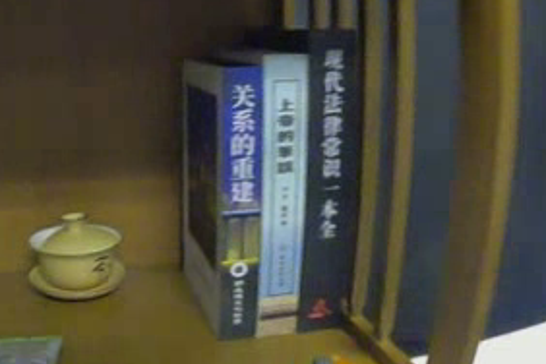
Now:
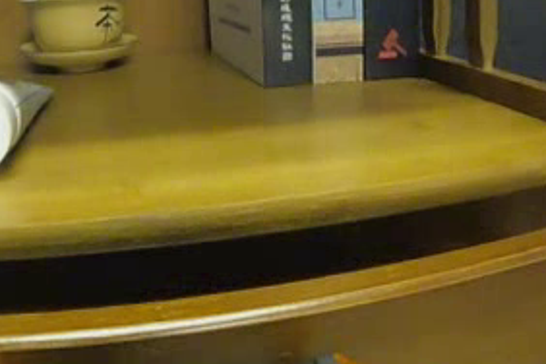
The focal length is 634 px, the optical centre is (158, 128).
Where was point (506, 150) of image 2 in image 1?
out of view
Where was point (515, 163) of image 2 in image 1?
out of view
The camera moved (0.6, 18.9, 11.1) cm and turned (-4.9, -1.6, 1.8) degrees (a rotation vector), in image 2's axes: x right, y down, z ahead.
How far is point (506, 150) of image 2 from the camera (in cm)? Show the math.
Same point in image 1: out of view, so can't triangulate
Depth ≈ 23.6 cm
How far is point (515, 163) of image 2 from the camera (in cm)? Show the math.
Same point in image 1: out of view, so can't triangulate
Depth ≈ 22.2 cm
